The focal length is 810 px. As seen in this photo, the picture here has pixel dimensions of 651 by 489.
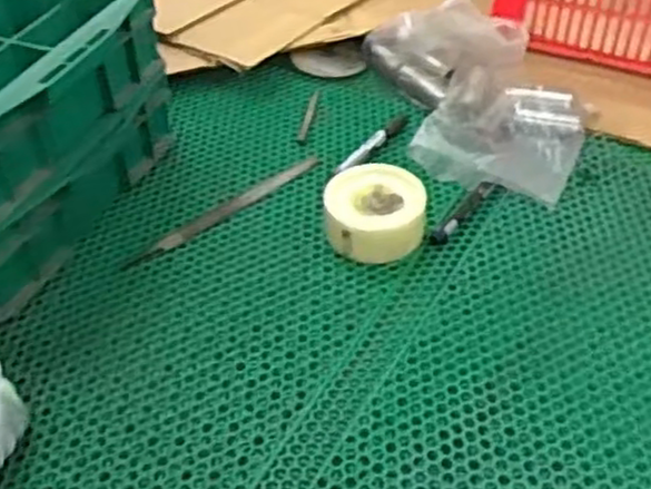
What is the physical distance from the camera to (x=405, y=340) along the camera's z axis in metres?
0.70

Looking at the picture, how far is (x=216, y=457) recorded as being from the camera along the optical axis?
623 mm

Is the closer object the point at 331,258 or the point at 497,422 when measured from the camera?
the point at 497,422

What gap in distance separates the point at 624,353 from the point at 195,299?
378mm

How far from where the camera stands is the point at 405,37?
3.121 ft

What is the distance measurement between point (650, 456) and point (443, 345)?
17.8 centimetres

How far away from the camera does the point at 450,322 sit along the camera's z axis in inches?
28.09

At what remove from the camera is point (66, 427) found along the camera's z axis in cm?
64.7

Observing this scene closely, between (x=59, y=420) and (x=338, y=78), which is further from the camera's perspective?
(x=338, y=78)

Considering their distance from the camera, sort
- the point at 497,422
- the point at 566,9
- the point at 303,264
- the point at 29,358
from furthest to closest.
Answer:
the point at 566,9 → the point at 303,264 → the point at 29,358 → the point at 497,422

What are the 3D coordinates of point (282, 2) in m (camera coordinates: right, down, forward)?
(-0.061, -0.341, 1.125)

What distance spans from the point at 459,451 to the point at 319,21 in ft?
2.14

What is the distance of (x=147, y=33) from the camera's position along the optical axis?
0.82m

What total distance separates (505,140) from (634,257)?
18.2 cm

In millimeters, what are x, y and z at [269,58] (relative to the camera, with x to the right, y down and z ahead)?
(-70, -235, 1007)

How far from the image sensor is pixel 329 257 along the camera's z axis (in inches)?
30.81

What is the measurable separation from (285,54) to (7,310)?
1.558 feet

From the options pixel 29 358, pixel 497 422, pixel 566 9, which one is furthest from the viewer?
pixel 566 9

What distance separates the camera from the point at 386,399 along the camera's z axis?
0.66 meters

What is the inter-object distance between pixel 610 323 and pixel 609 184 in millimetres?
186

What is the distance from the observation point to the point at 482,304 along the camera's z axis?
728 mm

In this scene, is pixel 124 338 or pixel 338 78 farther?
pixel 338 78

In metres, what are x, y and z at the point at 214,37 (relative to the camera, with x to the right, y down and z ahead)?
(-0.147, -0.274, 1.053)
